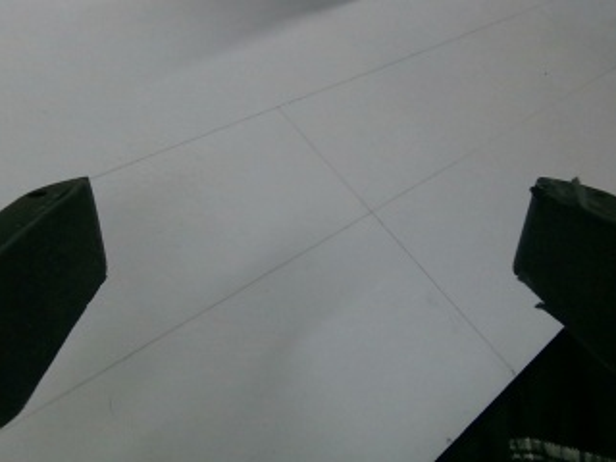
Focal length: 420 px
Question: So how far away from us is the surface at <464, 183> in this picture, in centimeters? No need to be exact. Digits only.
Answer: 27

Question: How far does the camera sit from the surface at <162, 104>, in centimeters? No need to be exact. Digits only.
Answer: 25

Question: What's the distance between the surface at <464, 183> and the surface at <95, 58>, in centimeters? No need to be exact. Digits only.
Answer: 25

